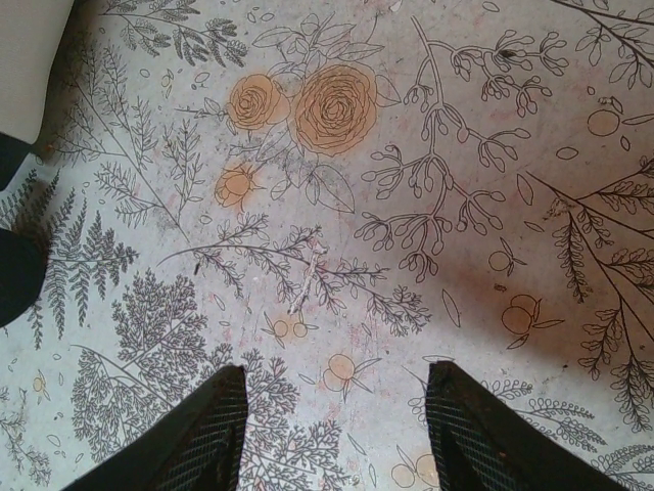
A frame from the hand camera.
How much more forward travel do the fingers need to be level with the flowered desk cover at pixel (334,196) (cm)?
approximately 8.2 cm
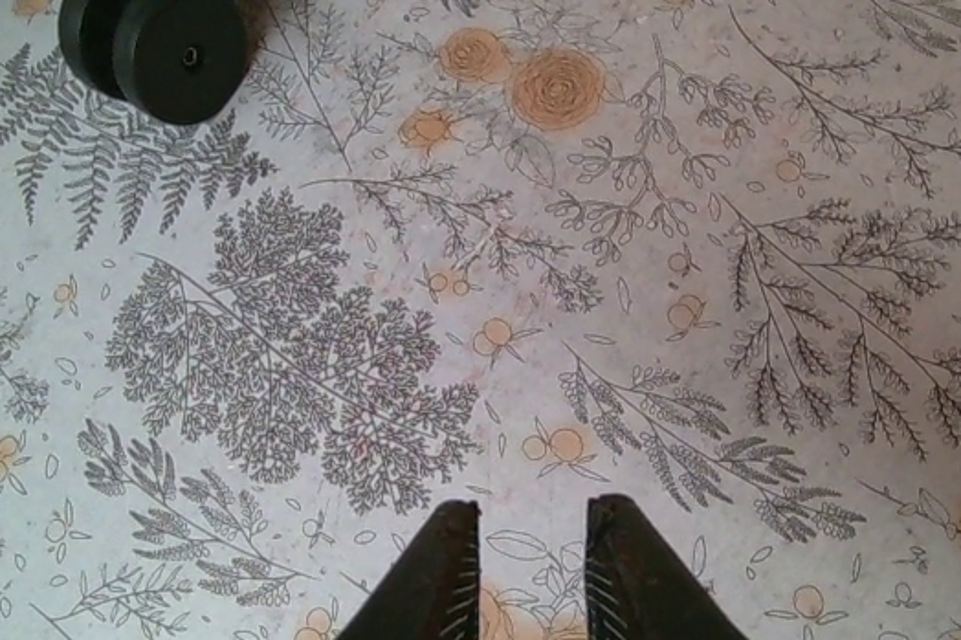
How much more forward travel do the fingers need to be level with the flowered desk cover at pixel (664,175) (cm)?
approximately 19.1 cm
